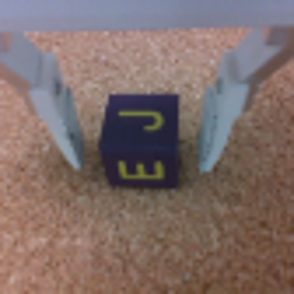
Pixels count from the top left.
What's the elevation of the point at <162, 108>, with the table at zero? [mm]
34 mm
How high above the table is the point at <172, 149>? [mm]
32 mm
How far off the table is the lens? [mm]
163 mm
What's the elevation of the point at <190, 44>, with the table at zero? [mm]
0 mm
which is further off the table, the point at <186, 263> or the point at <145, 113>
the point at <145, 113>
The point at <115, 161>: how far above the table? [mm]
24 mm
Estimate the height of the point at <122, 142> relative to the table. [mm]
34 mm
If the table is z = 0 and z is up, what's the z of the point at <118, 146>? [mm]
33 mm
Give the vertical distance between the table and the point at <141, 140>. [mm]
34 mm
